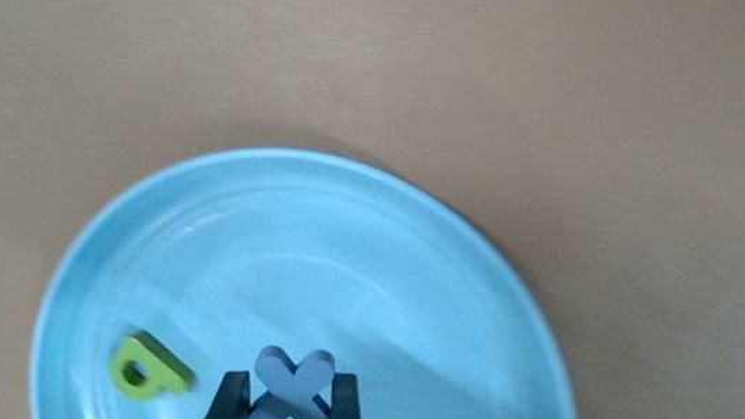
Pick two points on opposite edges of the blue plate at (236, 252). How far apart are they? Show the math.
Real span ≈ 18.0 cm
Opposite edges: (47, 292), (553, 339)
Span in the image = sqrt((553 - 47)^2 + (339 - 292)^2) = 508 px
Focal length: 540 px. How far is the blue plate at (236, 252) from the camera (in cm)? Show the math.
Distance = focal length * real span / span in the image = 540 * 18.0 / 508 = 19.1 cm
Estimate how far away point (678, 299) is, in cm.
18.3
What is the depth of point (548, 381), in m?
0.17
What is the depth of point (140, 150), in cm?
21.7
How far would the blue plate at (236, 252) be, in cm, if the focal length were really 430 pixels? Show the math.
Distance = focal length * real span / span in the image = 430 * 18.0 / 508 = 15.2 cm
